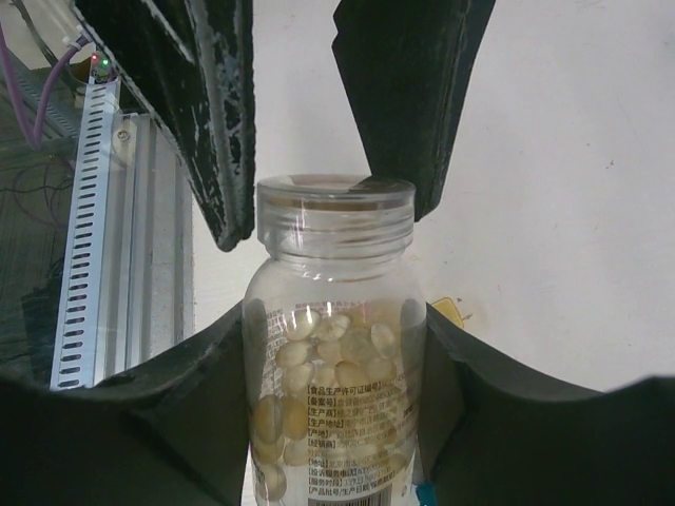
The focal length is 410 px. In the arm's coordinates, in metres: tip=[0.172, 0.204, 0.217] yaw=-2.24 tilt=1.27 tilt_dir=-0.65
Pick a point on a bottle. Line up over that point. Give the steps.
Bottle: at (335, 310)
Spot straight below the gripper: (335, 304)
Error right in the picture ≈ 0.004 m
Error up in the picture ≈ -0.016 m
Picture right, in the arm's axes = (cos(yaw), sin(yaw)) = (cos(-2.24), sin(-2.24)) = (-0.620, -0.784)
Picture up, in the arm's axes = (-sin(yaw), cos(yaw)) = (0.784, -0.620)
Move = error right × picture right + error up × picture up = 0.004 × (-0.620, -0.784) + (-0.016) × (0.784, -0.620) = (-0.015, 0.007) m
Target = tip + move = (0.172, 0.204) + (-0.015, 0.007) = (0.157, 0.211) m
Distance to move = √((-0.015)² + 0.007²) = 0.017 m
Lined up before moving (within 0.02 m)? 0.017 < 0.02, so yes
